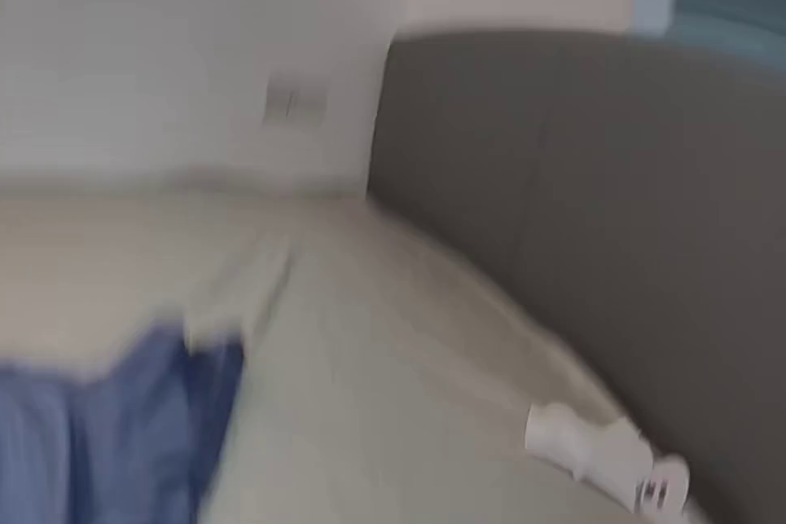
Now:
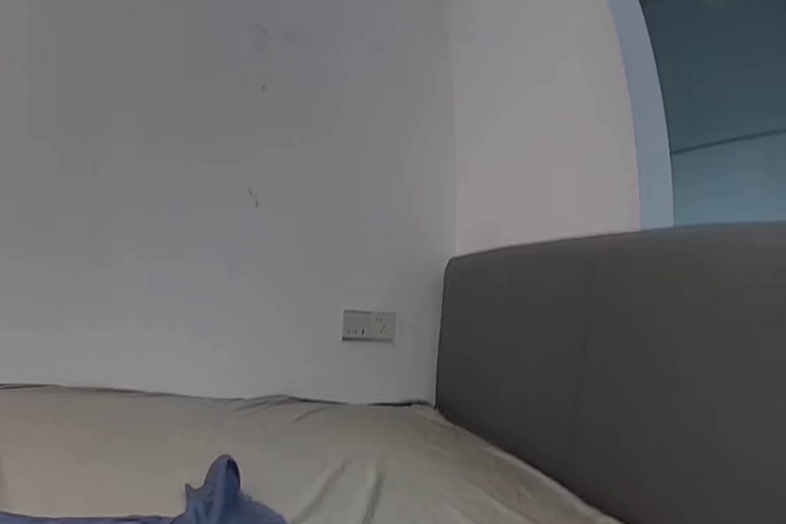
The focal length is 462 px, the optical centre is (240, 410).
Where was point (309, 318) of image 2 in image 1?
[228, 91]
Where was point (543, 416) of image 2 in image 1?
[486, 215]
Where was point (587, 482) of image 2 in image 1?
[529, 296]
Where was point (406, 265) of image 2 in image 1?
[343, 40]
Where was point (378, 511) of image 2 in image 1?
[283, 303]
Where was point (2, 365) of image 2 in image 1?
out of view
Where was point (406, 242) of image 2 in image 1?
[346, 16]
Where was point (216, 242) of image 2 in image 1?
[120, 12]
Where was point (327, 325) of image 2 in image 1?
[249, 100]
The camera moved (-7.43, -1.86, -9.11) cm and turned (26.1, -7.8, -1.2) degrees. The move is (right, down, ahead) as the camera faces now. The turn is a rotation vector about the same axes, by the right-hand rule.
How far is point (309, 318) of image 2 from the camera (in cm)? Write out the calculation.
Match in image 1: (228, 91)
Lens distortion: too large to triangulate
Depth by eye ≈ 147.4 cm
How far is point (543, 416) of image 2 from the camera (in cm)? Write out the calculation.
Match in image 1: (486, 215)
Lens distortion: too large to triangulate
Depth by eye ≈ 85.5 cm
